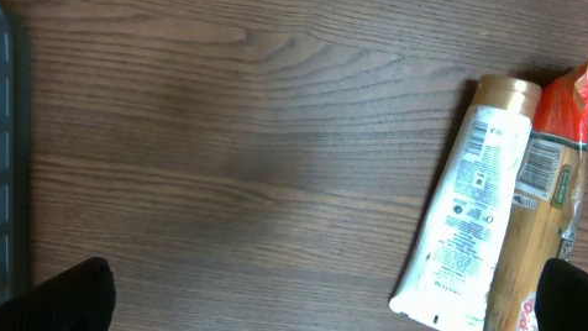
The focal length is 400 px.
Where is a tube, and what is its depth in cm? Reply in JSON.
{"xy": [439, 297], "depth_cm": 32.9}
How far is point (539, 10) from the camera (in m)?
0.345
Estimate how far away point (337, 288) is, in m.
0.346
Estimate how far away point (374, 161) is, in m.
0.341
